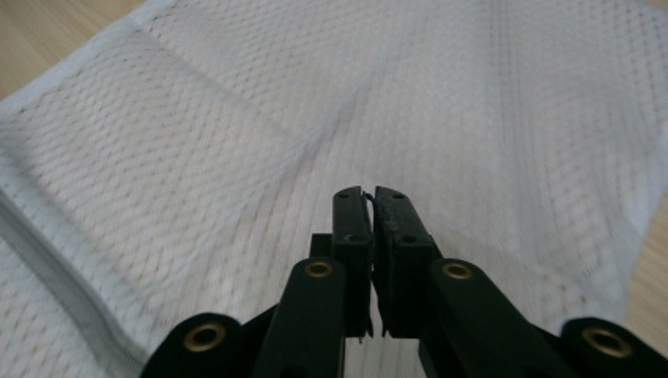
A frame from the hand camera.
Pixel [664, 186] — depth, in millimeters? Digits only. 152
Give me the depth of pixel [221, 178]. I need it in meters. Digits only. 0.158
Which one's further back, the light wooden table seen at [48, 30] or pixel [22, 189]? light wooden table seen at [48, 30]
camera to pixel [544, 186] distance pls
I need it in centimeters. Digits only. 15.3
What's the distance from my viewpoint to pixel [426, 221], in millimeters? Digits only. 147
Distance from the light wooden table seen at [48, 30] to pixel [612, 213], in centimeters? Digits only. 31.5
